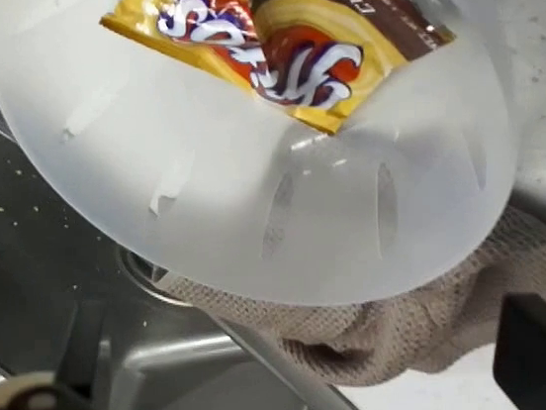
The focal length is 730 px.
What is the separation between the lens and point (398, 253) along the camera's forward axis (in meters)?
0.314

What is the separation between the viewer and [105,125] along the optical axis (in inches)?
12.39

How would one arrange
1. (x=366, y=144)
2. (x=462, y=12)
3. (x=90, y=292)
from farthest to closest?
(x=90, y=292) > (x=366, y=144) > (x=462, y=12)

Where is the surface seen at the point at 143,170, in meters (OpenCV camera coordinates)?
(-0.060, -0.016, 0.332)

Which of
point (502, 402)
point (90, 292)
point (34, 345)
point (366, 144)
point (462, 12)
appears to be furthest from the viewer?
point (34, 345)

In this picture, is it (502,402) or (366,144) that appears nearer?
(366,144)

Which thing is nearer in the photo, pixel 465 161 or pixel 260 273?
pixel 465 161

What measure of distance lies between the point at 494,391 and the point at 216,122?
0.258 metres

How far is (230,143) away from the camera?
1.152ft

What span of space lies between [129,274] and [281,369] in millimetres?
133

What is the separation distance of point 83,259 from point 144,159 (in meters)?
0.231

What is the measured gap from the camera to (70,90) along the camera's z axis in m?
0.297

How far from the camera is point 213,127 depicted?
1.127ft

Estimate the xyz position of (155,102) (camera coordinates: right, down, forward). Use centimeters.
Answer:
(-5.3, -4.6, 32.5)

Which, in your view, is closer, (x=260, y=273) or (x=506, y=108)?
(x=506, y=108)

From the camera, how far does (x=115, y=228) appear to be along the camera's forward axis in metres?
0.330

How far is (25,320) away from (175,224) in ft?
1.189

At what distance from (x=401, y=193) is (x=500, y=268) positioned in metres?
0.066

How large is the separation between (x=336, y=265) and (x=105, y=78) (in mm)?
131

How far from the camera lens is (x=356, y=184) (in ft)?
1.129

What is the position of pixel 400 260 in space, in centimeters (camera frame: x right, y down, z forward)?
(5.2, 2.4, 31.2)

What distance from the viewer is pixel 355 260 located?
328 mm

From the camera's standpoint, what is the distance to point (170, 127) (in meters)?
0.333
